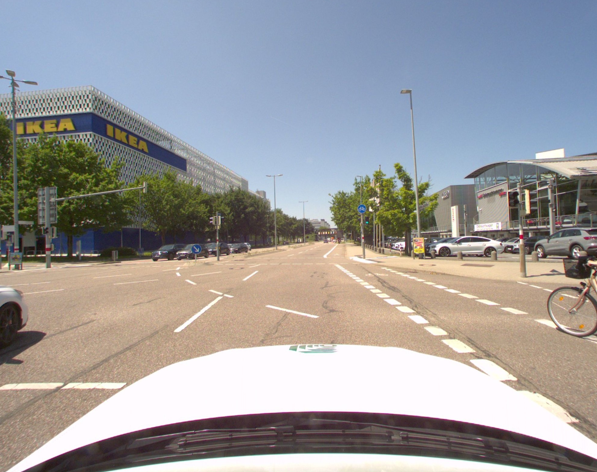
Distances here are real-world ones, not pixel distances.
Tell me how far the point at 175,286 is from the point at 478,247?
1803 centimetres

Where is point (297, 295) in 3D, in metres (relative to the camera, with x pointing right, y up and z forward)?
(0.00, -1.55, 7.77)

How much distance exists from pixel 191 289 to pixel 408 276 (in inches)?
298

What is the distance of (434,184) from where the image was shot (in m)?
19.8

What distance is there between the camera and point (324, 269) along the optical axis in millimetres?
14207

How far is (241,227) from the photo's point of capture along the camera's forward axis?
76672 mm

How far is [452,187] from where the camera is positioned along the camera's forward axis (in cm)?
5892

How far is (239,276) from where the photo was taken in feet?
39.9

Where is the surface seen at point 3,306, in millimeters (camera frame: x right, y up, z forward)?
(-4168, -977, 4330)

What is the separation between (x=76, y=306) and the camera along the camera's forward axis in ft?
23.8

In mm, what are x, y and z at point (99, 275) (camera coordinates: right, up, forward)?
(-9740, -1911, 14840)

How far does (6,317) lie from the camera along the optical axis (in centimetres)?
447

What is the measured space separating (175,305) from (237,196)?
71.7 meters

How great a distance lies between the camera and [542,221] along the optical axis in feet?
99.2

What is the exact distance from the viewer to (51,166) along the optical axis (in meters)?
36.5

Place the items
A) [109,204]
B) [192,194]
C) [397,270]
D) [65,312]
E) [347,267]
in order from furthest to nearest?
[192,194], [109,204], [347,267], [397,270], [65,312]

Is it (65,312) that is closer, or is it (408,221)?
(65,312)

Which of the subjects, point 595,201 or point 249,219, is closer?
point 595,201

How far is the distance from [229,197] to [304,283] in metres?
67.2

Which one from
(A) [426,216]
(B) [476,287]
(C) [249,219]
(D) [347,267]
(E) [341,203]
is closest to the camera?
(B) [476,287]

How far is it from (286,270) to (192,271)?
4516 mm

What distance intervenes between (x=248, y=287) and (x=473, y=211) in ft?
203

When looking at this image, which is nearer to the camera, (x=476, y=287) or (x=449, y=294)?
(x=449, y=294)
